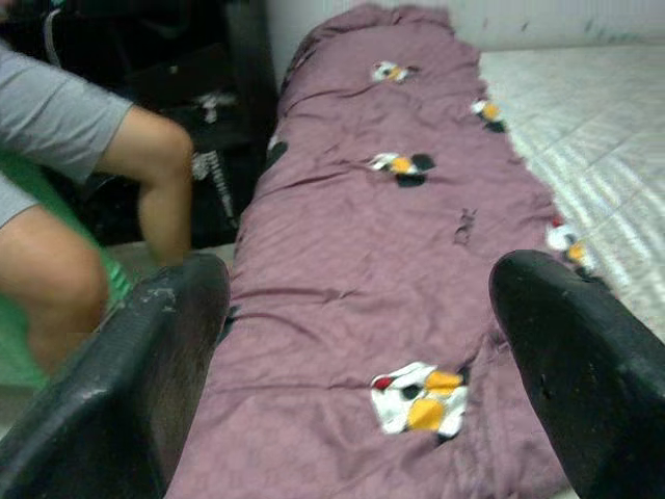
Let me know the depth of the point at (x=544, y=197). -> About 27.0 inches from the camera.
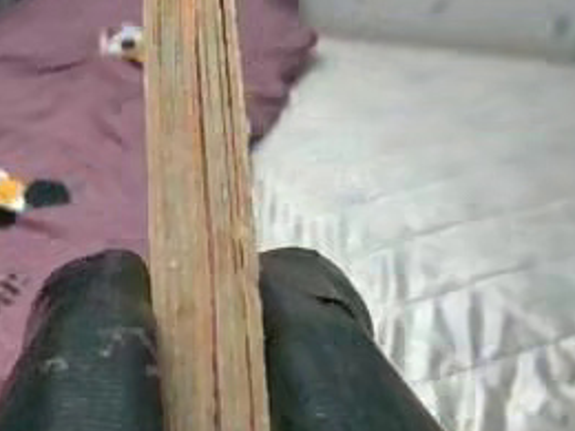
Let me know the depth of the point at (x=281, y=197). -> About 40.1 inches from the camera.
